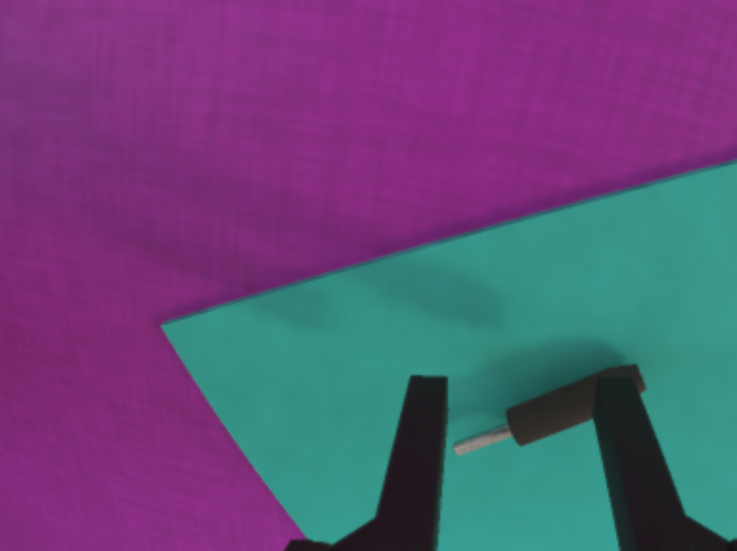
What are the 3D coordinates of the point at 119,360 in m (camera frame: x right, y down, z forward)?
(-0.077, 0.026, 0.170)

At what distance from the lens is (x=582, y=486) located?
163 millimetres

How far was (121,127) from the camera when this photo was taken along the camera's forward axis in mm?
134

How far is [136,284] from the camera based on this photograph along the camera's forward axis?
15.5cm

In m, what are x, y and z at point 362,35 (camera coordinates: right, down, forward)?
(-0.002, -0.049, 0.116)

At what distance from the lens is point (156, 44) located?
123mm

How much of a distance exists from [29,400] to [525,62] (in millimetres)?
195

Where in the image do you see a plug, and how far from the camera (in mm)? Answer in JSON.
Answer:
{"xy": [548, 412], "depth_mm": 139}

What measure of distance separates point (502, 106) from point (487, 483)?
0.360ft

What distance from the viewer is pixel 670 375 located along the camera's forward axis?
0.458 feet

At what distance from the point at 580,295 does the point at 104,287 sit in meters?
0.13

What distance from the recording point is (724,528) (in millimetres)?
166

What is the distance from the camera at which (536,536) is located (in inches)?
6.97

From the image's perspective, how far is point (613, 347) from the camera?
0.453 ft
